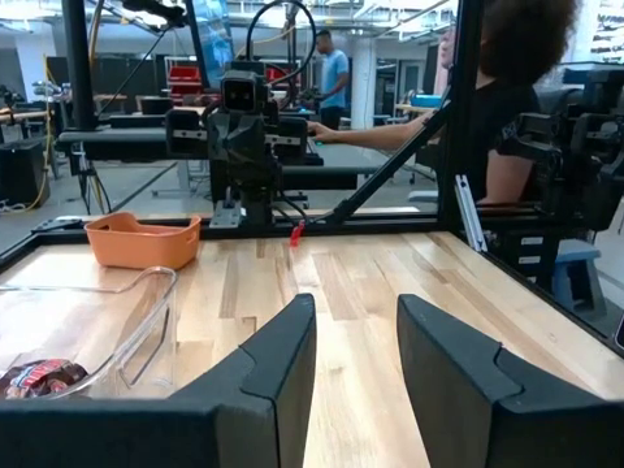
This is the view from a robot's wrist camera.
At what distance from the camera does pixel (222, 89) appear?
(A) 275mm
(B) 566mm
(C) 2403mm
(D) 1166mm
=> B
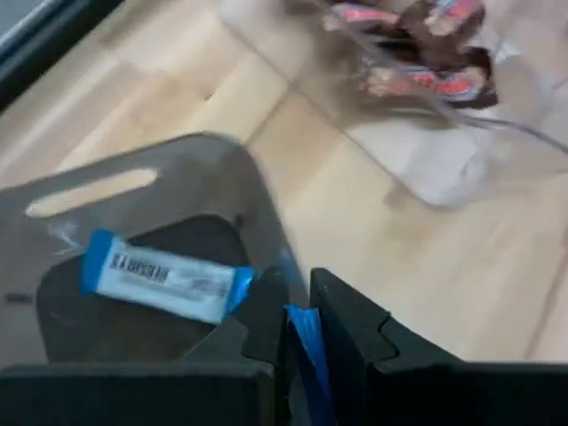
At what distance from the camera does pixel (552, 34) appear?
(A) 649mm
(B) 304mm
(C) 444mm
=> B
